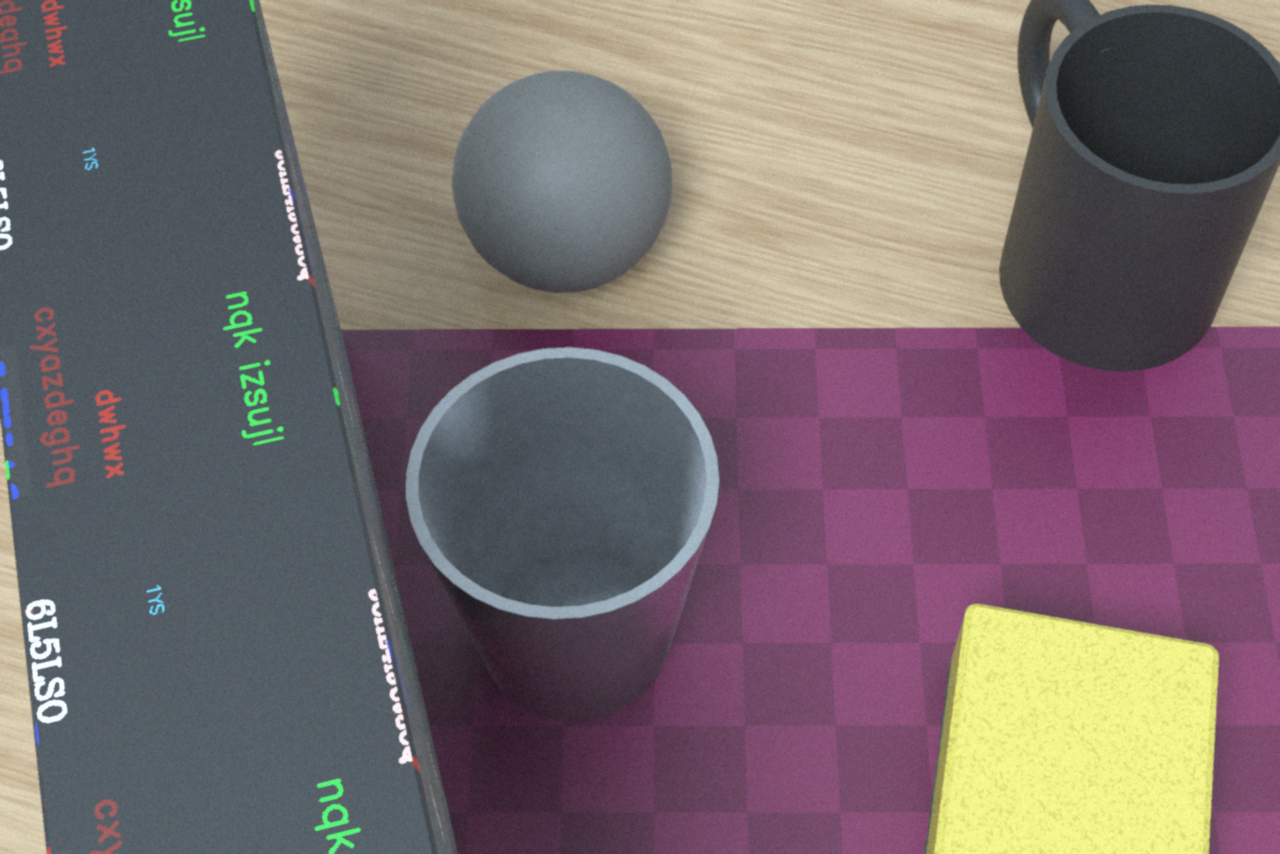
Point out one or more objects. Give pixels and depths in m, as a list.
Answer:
- mug (1109, 228): 0.534 m
- cup (565, 522): 0.541 m

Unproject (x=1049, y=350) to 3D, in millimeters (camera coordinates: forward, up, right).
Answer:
(592, 23, 125)

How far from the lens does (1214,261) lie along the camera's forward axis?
0.547 metres

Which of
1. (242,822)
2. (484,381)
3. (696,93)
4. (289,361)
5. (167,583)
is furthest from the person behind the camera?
(696,93)

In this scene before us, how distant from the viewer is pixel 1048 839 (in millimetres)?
473

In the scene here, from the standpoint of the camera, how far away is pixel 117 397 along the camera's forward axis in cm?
33.8

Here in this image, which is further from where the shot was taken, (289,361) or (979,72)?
(979,72)

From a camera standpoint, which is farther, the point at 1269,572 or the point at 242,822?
the point at 1269,572

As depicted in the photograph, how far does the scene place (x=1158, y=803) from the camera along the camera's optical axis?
0.478 meters

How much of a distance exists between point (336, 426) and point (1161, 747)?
9.85 inches

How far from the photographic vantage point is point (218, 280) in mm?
351

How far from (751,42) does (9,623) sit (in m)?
0.307

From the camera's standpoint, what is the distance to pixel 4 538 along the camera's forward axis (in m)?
0.563

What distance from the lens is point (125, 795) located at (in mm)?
300

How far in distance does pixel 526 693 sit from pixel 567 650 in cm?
4.7

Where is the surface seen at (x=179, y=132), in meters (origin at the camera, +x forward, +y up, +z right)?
(0.369, 0.056, -0.088)

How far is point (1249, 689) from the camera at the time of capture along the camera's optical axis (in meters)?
0.533
